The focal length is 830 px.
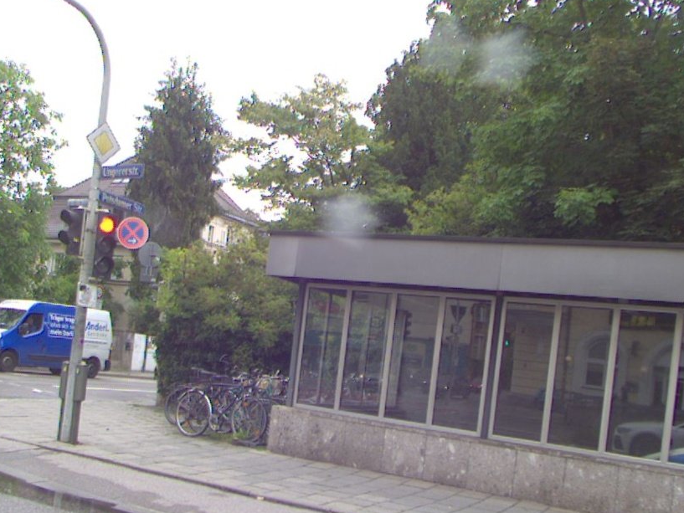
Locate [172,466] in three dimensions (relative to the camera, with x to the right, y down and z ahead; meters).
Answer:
(-2.04, 2.42, 9.58)

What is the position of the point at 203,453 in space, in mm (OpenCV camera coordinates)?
(-1922, 2606, 11102)

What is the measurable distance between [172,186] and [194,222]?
2321 mm

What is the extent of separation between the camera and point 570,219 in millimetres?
12245

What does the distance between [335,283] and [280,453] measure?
2.98 m

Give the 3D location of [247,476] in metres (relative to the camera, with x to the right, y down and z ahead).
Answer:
(-1.13, 2.52, 9.58)

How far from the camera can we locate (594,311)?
483 inches

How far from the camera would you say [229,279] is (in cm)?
1806

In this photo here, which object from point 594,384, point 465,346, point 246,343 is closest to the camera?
point 594,384

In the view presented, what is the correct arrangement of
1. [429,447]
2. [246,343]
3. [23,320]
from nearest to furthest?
1. [429,447]
2. [246,343]
3. [23,320]

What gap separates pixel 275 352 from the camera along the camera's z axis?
16920 mm

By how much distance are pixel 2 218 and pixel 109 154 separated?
23.9m

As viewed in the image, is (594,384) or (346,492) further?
(594,384)

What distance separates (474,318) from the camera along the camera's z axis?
14.8 metres

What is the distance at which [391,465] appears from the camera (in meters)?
10.8

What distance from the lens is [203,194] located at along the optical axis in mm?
48990

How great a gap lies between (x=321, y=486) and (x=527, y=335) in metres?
6.12

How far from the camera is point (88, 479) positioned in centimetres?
847

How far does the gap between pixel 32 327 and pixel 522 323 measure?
1790cm

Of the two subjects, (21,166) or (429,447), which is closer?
(429,447)

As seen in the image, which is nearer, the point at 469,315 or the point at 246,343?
the point at 469,315

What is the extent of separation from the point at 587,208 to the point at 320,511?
5.62m

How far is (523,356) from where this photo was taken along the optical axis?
14.3 meters
